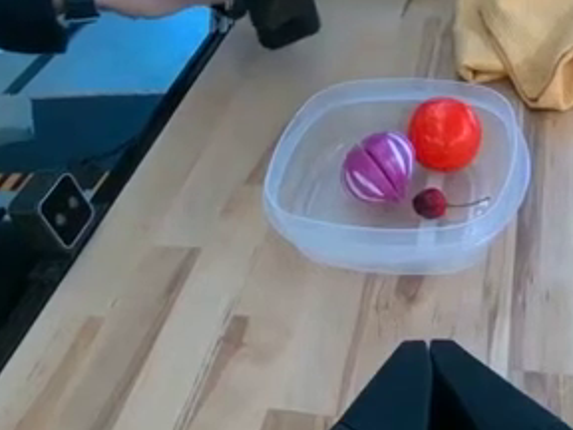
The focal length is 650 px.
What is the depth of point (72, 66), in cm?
226.9
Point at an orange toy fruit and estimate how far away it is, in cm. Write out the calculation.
Location: (446, 124)
Edges: (444, 98), (444, 170)
Size in pixels = 170 - 98 = 72 px
Actual size: about 5.2 cm
Distance = focal length * actual size / size in pixels = 650 * 5.2 / 72 = 46.9 cm
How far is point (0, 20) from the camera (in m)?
0.480
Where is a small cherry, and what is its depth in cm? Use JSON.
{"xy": [432, 204], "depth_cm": 44.7}
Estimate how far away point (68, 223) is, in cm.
47.1
